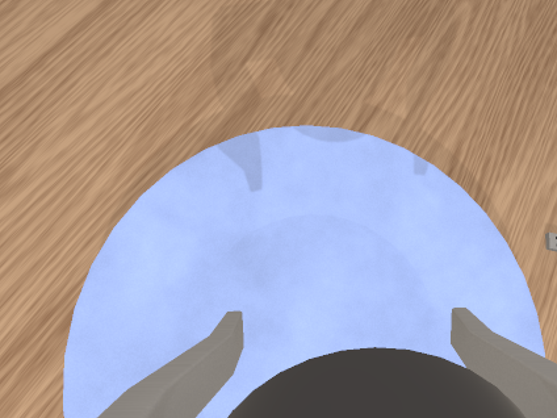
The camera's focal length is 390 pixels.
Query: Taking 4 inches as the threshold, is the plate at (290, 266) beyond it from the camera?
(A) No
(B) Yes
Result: B
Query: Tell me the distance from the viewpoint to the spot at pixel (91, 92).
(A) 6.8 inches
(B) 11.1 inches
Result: B
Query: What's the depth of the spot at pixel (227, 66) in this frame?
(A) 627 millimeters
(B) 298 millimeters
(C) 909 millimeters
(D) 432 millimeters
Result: B
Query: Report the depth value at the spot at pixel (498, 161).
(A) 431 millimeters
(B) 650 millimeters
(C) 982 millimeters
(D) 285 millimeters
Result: D
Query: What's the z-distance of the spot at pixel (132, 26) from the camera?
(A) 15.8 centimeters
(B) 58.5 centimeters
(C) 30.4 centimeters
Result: C
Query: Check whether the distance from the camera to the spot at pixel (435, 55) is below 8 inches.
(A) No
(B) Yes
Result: A
